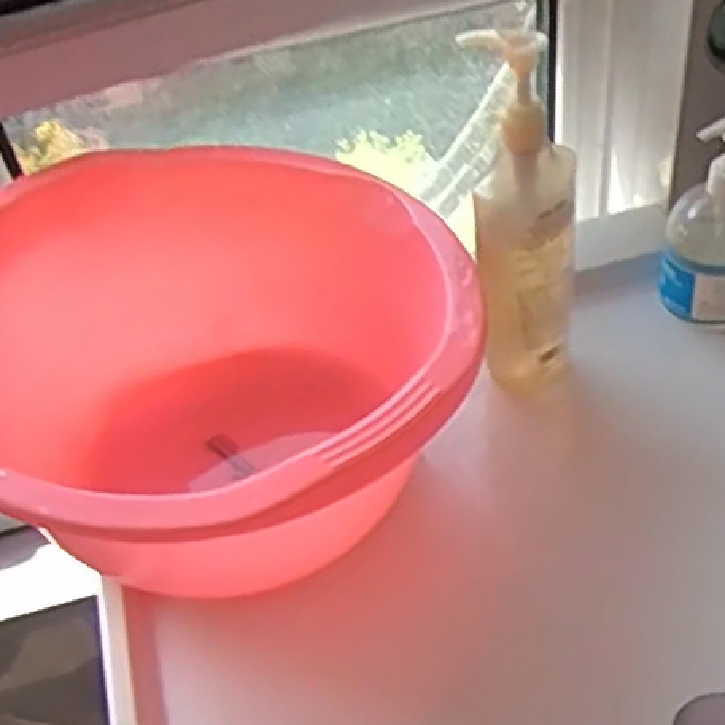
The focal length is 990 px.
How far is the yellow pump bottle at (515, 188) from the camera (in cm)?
71.6
